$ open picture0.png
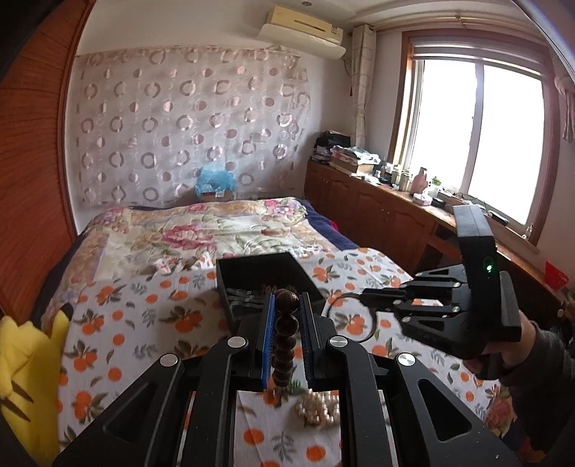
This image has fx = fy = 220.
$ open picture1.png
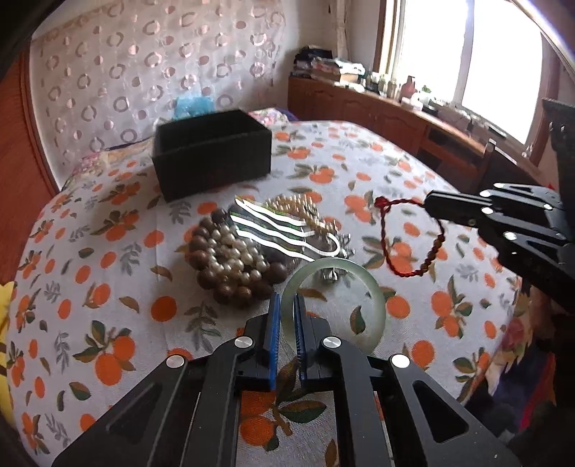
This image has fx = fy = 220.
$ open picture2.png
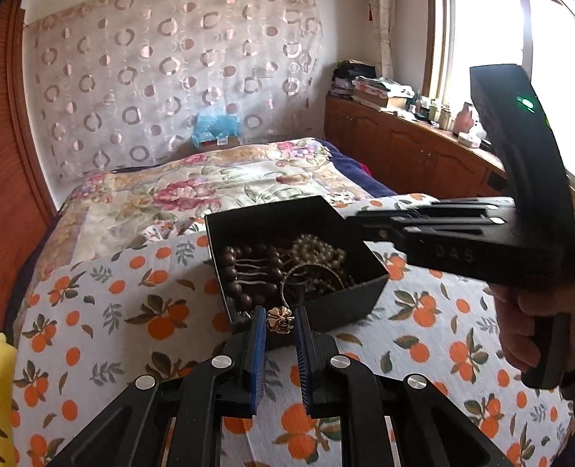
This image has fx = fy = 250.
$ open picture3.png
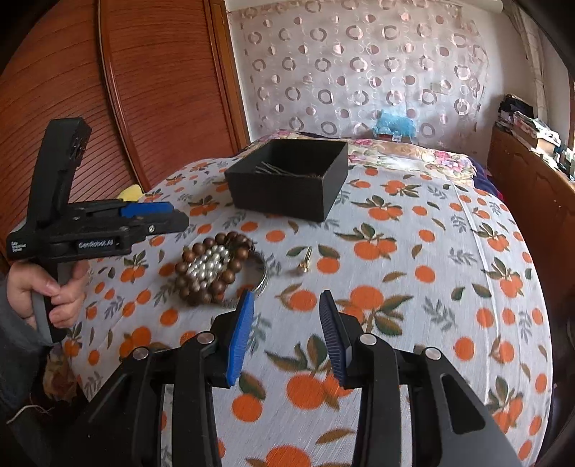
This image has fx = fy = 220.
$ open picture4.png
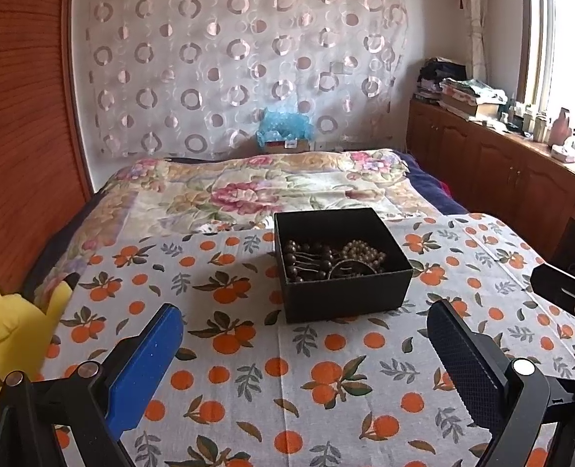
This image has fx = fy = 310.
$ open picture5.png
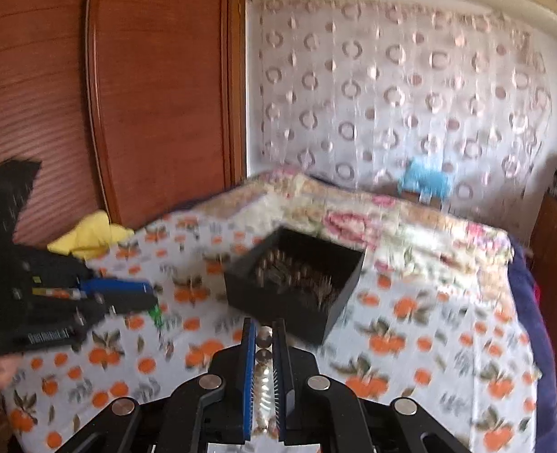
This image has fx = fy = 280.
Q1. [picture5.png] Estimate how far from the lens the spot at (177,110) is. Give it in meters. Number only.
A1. 1.05

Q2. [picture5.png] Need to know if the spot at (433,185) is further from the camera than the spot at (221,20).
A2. yes

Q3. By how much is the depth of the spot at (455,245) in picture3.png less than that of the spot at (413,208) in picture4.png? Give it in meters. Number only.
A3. 0.88

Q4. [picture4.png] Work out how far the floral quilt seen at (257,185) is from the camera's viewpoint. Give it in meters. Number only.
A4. 1.25

